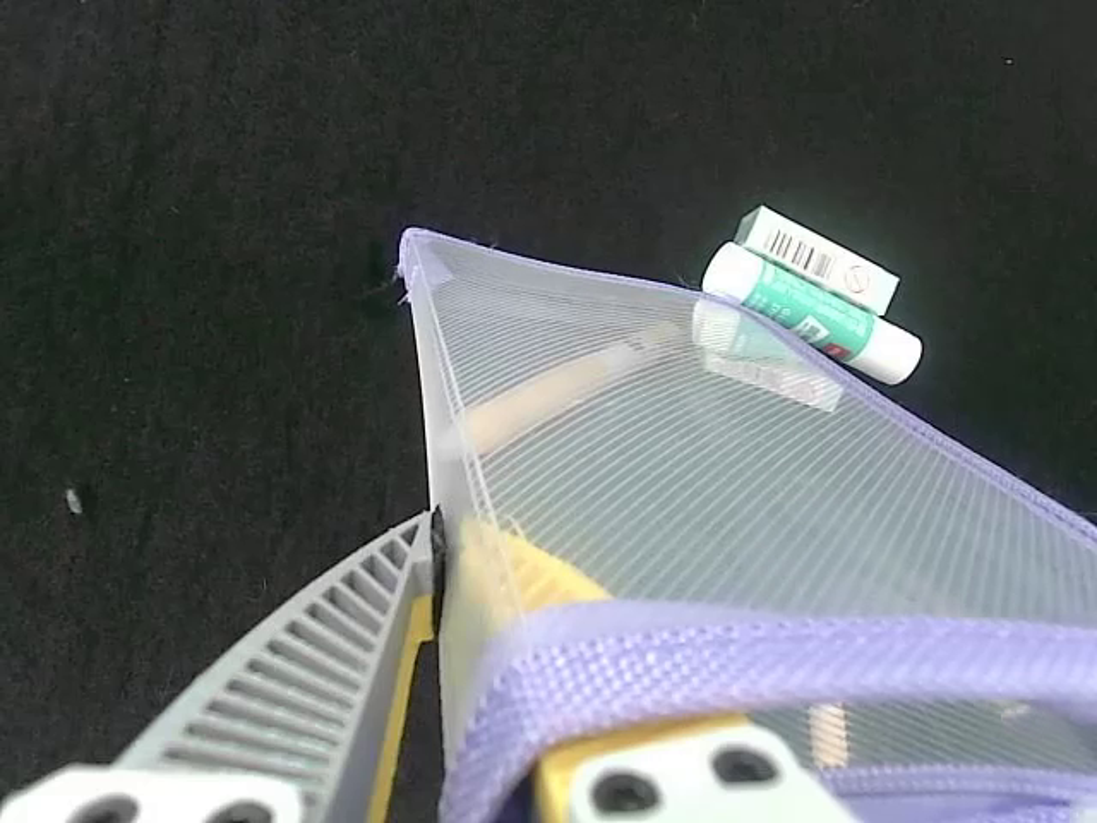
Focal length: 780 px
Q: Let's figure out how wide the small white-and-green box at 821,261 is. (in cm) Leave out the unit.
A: 1.6
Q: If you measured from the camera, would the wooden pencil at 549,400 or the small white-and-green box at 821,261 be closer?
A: wooden pencil
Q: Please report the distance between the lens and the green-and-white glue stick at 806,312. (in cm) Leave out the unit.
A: 29.1
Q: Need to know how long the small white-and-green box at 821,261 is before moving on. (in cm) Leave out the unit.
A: 6.4
